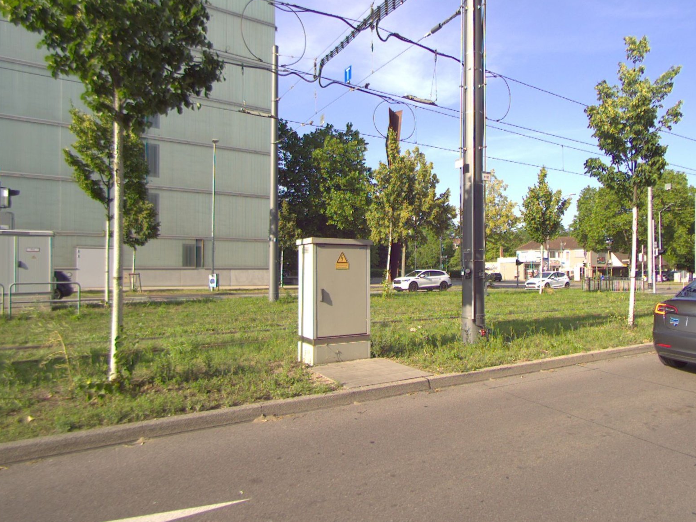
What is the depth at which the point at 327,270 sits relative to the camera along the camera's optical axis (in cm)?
611

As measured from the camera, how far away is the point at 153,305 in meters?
14.4

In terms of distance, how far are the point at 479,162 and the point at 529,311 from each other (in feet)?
22.8

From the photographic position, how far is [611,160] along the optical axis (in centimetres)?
997

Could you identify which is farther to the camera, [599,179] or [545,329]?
[599,179]

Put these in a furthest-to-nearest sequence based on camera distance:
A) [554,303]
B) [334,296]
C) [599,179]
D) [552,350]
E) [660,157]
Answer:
[554,303] → [599,179] → [660,157] → [552,350] → [334,296]

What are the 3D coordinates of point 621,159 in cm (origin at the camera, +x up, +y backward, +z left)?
(218, -959, -614)

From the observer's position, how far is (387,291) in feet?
61.3

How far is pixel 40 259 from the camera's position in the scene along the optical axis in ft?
43.3

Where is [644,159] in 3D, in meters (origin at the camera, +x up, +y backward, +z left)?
(2.03, -8.84, -6.14)

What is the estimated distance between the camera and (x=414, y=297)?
17.8 meters

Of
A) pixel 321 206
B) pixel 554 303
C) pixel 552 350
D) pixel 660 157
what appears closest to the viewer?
pixel 552 350

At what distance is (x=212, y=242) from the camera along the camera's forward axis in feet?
120

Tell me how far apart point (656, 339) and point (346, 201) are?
115 ft

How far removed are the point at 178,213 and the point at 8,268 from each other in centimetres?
2303

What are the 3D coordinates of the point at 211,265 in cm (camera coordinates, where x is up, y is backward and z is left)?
(-27, -3156, 949)

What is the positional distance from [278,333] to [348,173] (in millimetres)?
34462

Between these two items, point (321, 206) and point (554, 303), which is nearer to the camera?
point (554, 303)

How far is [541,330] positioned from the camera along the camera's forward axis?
8.93m

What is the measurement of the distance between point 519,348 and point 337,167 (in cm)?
4122

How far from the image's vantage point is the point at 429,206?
35246 mm

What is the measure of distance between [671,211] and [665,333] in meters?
71.9
